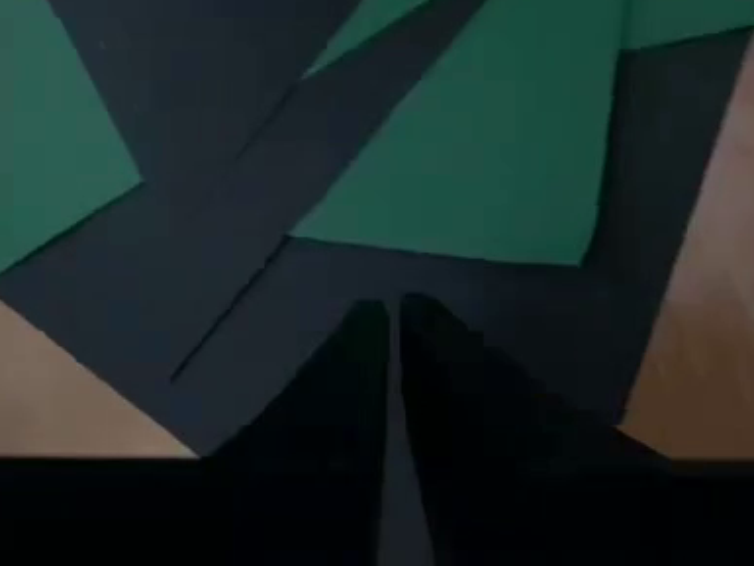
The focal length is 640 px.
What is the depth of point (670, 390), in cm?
10.6
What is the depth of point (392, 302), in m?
0.139
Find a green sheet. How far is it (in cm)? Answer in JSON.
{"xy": [472, 181], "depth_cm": 12.9}
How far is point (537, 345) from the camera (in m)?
0.120
